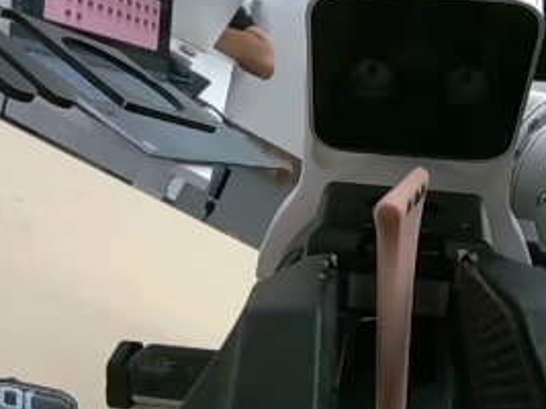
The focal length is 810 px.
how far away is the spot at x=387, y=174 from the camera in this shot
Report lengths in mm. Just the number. 161
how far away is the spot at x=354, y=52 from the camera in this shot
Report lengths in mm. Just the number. 143
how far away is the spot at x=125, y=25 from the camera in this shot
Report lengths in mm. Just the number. 1086
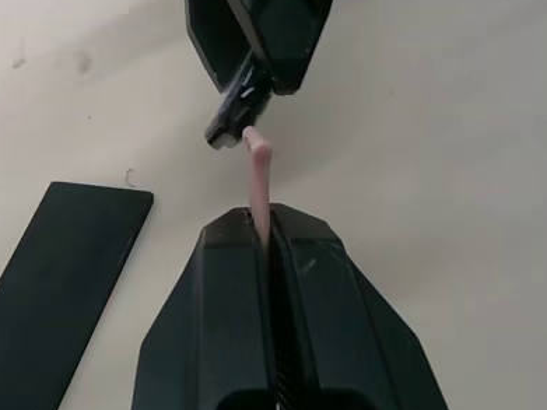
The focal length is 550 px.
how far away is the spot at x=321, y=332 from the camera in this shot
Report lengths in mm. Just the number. 66
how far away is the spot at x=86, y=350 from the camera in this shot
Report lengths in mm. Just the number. 192
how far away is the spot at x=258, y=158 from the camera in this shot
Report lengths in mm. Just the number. 92
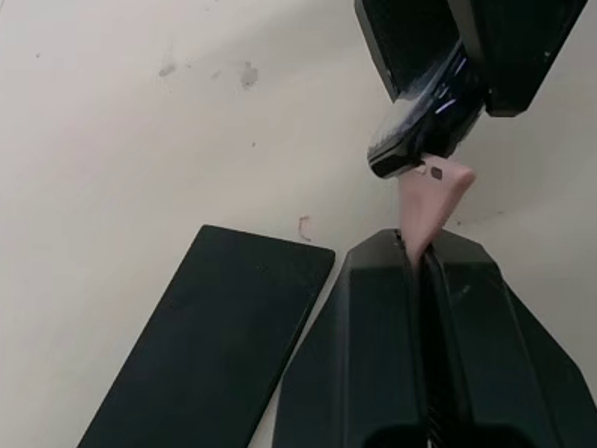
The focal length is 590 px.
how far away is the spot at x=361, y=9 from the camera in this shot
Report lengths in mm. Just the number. 118
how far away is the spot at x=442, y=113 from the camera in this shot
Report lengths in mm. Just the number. 90
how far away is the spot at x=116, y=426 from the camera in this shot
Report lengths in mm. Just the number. 196
